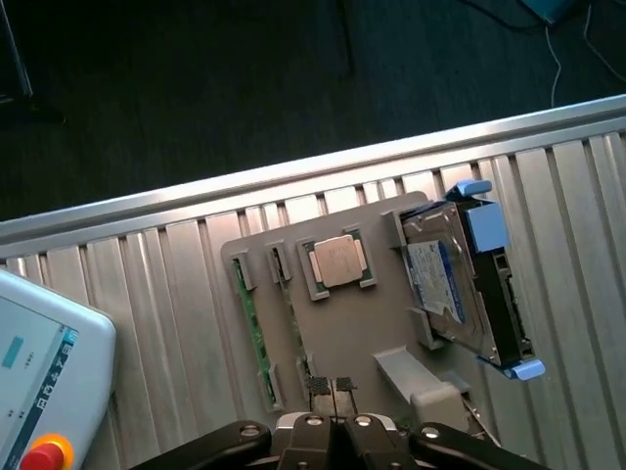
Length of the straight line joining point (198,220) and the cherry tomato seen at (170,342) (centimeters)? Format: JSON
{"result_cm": null}

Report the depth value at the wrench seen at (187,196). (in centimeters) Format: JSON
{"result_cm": null}

